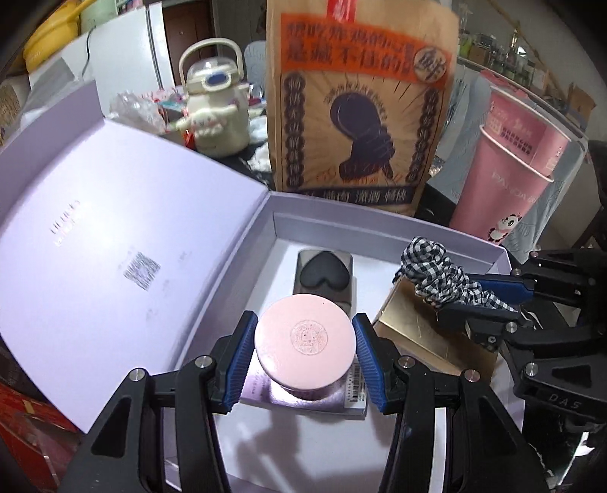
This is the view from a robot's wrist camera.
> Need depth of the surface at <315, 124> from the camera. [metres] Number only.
0.153
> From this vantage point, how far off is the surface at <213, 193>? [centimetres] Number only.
16.2
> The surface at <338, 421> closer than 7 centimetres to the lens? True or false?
False
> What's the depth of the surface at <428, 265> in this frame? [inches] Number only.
4.7
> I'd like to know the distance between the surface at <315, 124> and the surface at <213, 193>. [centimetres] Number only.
9.2
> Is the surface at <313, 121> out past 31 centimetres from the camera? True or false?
False
